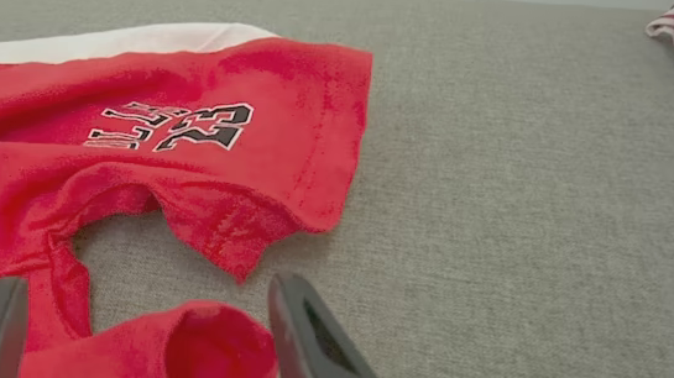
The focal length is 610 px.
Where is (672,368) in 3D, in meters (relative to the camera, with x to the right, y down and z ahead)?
(0.094, 0.052, 0.197)

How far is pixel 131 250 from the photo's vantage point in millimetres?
199

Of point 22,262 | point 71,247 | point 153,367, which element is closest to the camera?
point 153,367

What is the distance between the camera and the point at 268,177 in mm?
200

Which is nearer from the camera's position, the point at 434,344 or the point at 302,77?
the point at 434,344

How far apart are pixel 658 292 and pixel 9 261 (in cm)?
20.6

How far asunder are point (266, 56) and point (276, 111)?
0.120 ft

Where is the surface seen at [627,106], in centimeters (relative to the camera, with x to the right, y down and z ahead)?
(12.1, -3.3, 30.8)

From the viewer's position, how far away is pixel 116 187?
0.606 feet

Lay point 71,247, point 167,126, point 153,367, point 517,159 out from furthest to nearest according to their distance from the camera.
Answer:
point 517,159 → point 167,126 → point 71,247 → point 153,367

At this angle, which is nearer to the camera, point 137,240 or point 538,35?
point 137,240

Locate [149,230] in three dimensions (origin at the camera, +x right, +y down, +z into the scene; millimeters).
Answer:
(-65, 13, 207)

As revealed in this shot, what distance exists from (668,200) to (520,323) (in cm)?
9.0

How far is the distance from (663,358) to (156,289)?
0.151 m

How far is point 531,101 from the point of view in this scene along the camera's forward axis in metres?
0.303

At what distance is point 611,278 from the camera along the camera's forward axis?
22.1 centimetres

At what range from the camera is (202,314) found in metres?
0.142

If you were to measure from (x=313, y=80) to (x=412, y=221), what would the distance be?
2.65 inches

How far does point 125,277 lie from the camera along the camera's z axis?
0.623 feet

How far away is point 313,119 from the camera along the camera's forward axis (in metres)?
0.235

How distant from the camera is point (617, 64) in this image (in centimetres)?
34.3

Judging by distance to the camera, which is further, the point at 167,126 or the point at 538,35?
the point at 538,35

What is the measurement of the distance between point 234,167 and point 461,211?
86mm
